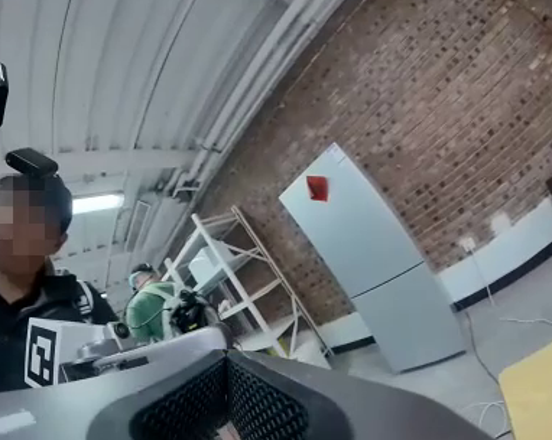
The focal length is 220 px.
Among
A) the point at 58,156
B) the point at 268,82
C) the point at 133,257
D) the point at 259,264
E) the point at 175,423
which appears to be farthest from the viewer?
the point at 133,257

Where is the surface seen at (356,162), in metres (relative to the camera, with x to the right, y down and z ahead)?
(0.533, -0.381, 1.447)

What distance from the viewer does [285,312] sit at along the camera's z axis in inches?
93.97

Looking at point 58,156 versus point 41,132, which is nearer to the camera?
point 41,132

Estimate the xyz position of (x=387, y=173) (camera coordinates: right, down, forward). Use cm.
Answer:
(86.0, -35.7, 165.2)

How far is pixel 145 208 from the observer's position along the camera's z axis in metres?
2.27

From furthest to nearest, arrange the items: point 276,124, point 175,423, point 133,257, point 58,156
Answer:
point 133,257, point 276,124, point 58,156, point 175,423

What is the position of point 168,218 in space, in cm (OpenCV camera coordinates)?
(-145.3, -3.9, 274.4)

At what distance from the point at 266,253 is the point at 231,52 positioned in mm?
1971

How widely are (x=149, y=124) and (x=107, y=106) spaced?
452 mm

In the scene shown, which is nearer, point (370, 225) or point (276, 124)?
point (370, 225)

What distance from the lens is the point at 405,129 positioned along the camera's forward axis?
1525 millimetres

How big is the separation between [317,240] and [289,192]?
0.35m

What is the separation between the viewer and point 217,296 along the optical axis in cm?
283.6

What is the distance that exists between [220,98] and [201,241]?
1.50 meters

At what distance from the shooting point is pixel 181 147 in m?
2.27

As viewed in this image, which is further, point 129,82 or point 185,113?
point 185,113

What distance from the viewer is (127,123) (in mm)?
1558

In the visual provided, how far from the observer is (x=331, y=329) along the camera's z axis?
6.790 ft

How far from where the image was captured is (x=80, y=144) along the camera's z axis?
4.409 feet

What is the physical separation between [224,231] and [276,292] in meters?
0.92

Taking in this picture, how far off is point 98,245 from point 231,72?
9.229 ft

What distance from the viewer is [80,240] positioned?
2.10 m
